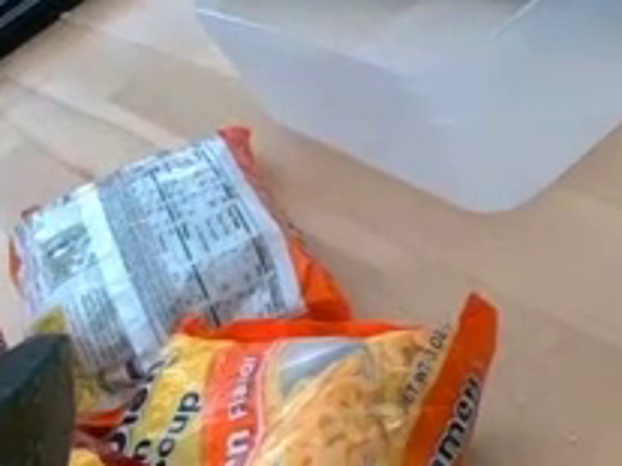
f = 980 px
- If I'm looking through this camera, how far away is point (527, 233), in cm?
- 32.5 centimetres
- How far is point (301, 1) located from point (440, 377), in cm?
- 26.4 centimetres
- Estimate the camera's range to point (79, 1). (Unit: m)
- 0.740 metres
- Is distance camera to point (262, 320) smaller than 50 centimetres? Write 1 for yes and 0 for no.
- 1
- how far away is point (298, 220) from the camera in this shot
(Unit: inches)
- 15.3 inches
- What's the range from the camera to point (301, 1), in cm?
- 46.0 centimetres
